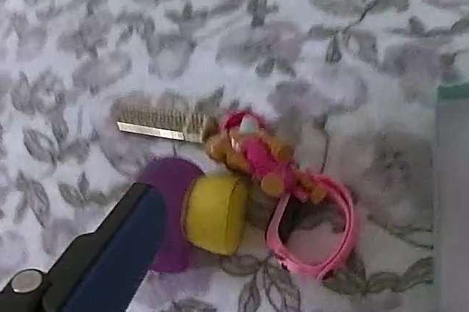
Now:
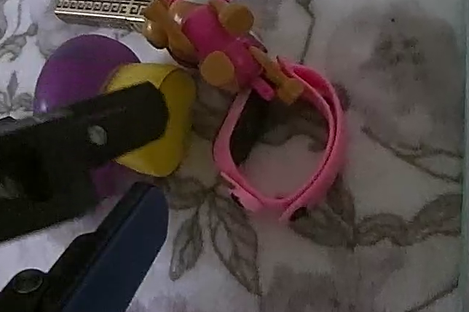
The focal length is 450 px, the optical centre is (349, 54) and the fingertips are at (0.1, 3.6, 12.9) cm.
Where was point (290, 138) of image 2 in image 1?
[318, 224]
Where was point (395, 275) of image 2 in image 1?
[394, 311]
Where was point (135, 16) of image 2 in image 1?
[191, 135]
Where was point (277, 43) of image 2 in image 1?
[303, 156]
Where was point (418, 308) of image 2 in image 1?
out of view
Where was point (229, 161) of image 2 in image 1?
[278, 242]
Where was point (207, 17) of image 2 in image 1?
[260, 147]
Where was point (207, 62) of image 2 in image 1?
[264, 180]
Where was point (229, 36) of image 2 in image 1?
[276, 161]
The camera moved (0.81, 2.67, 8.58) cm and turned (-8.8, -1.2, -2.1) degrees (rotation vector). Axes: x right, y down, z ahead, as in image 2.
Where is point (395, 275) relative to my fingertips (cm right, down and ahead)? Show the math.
Match in image 1: (394, 311)
Lens distortion: too large to triangulate
Depth ≈ 14.8 cm
Right of the camera ≈ 1.7 cm
Down from the camera ≈ 8.0 cm
Offset = (right, down, depth) - fingertips = (1.7, 8.0, 14.8) - (0.1, 3.6, 12.9) = (1.6, 4.4, 1.9) cm
Between the fingers? no
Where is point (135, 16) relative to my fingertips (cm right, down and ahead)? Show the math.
Match in image 1: (191, 135)
Lens distortion: too large to triangulate
Depth ≈ 21.5 cm
Right of the camera ≈ -11.2 cm
Down from the camera ≈ -2.0 cm
Offset = (right, down, depth) - fingertips = (-11.2, -2.0, 21.5) - (0.1, 3.6, 12.9) = (-11.3, -5.6, 8.6) cm
Between the fingers? no
